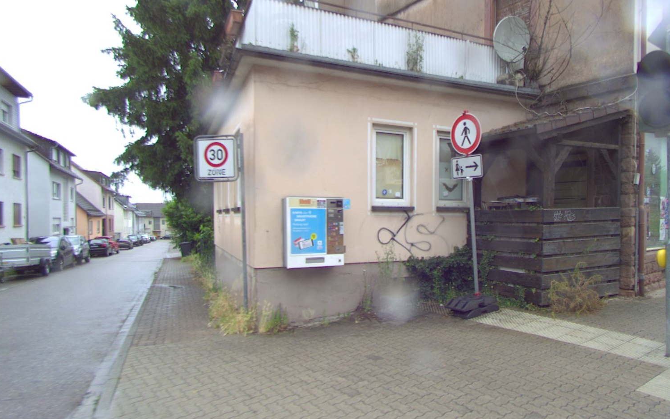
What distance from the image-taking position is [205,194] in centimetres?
1357

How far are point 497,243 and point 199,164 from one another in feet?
16.7

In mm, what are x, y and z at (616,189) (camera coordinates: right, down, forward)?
(4916, -331, 7698)

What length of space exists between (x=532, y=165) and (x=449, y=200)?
2052 mm

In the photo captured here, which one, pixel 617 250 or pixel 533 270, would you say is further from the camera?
pixel 617 250

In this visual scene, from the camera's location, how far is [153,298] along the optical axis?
33.7 feet

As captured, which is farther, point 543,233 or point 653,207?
point 653,207

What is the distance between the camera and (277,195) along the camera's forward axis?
22.2 feet

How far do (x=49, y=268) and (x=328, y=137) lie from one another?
1656 centimetres

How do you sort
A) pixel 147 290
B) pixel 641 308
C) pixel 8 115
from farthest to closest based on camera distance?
pixel 8 115
pixel 147 290
pixel 641 308

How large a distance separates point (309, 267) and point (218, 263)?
5.77 m

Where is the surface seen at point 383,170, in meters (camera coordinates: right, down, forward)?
(0.83, -0.64, 7.71)

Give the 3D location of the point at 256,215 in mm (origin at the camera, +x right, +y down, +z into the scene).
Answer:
(-1159, 82, 6639)

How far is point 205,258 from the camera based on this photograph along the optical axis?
1489 cm

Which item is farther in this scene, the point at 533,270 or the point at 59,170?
the point at 59,170

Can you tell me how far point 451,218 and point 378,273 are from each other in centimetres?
181

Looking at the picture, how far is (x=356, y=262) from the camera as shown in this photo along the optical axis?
24.1 feet

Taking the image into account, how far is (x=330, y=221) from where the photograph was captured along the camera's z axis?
679 cm

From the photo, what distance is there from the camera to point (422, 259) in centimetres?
768

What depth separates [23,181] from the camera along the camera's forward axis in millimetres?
28159

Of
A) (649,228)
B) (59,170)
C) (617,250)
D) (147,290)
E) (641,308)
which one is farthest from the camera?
(59,170)

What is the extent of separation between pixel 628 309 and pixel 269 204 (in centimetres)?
561

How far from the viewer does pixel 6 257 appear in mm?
16417
